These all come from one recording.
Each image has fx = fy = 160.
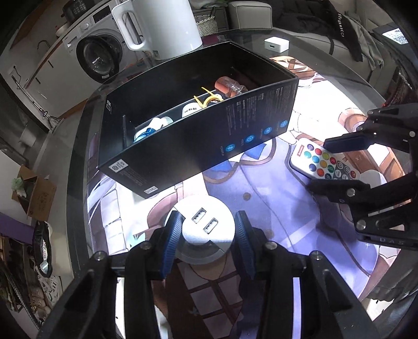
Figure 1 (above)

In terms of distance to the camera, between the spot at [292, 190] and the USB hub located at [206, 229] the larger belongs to the spot at [292, 190].
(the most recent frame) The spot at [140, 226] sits 5.8 in from the camera.
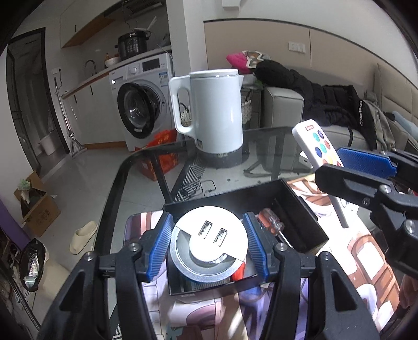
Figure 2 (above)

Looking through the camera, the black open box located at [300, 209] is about 7.1 in away.
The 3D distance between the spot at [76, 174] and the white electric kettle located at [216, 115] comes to 66.0 in.
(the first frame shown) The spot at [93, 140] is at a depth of 9.2 in.
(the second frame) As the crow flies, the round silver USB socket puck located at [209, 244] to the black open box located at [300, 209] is 5.6 in.
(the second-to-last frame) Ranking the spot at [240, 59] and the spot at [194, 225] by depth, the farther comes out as the spot at [240, 59].
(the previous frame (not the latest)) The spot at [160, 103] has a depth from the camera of 7.3 in.
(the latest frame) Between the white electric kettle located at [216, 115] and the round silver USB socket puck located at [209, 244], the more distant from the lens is the white electric kettle.
